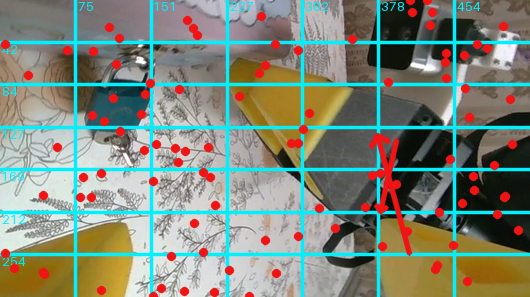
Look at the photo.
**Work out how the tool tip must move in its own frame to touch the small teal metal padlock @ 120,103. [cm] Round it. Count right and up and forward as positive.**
-6, 1, 7

